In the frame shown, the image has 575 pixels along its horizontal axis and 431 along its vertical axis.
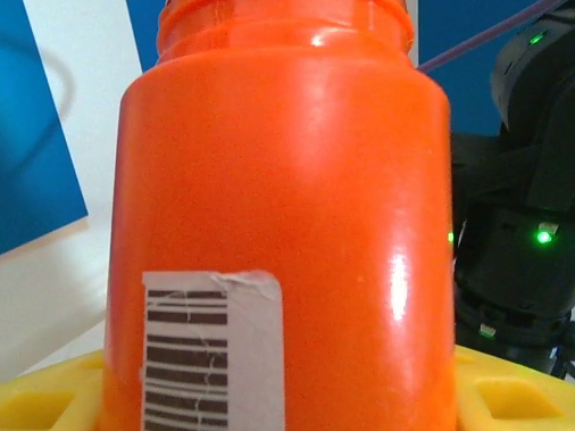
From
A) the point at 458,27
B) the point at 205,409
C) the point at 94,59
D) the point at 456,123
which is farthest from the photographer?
the point at 456,123

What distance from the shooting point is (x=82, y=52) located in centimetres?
49.6

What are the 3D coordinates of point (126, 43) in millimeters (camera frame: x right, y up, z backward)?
(-201, 214, -538)

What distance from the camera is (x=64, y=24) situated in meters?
0.474

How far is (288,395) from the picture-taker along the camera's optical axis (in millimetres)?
51

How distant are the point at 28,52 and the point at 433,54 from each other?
0.516 metres

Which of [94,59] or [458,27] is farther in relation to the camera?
[458,27]

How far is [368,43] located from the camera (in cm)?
6.2

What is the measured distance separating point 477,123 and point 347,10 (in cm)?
63.3

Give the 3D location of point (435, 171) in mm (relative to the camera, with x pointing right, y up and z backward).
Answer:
(20, 6, -62)

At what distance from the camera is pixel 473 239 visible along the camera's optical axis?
0.727ft

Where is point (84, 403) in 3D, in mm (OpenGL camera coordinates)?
(-30, -27, -65)

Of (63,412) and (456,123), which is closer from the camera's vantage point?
(63,412)

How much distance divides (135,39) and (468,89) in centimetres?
45.2

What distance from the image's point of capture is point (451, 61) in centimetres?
62.0

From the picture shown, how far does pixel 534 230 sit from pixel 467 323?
62mm

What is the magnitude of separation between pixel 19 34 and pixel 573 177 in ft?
1.644

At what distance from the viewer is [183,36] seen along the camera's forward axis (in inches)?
2.54

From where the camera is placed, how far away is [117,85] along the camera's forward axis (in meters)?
0.539

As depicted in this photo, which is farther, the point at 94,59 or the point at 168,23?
the point at 94,59

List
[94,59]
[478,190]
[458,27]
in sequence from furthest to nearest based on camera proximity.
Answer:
[458,27], [94,59], [478,190]

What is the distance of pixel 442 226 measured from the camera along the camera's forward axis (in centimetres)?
6.3

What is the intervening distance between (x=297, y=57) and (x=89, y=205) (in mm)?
536
